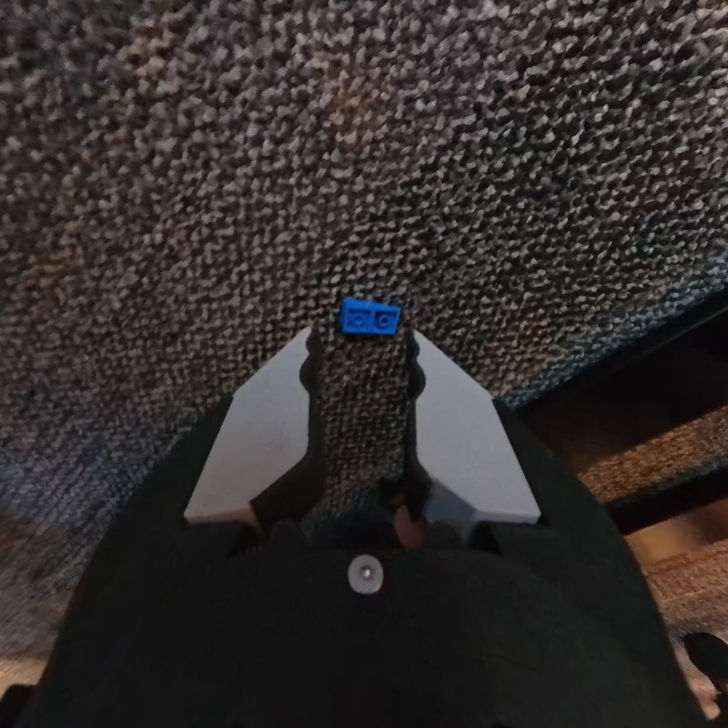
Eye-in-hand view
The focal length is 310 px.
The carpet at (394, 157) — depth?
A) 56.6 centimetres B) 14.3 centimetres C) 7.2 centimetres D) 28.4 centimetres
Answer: B) 14.3 centimetres
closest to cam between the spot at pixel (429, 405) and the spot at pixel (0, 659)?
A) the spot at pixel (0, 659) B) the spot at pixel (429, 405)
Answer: B) the spot at pixel (429, 405)
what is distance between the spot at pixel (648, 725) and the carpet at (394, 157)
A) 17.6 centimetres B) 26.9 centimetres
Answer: A) 17.6 centimetres
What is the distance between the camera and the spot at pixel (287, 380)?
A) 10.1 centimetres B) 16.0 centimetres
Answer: A) 10.1 centimetres
